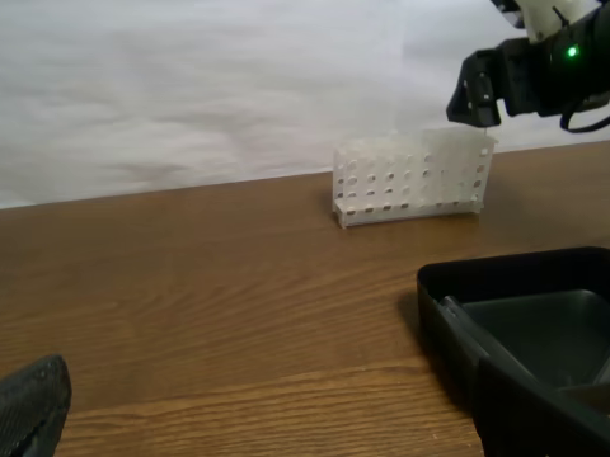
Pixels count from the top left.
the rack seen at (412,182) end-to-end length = 19 cm.
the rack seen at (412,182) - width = 10 cm.
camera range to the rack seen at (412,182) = 48 cm.
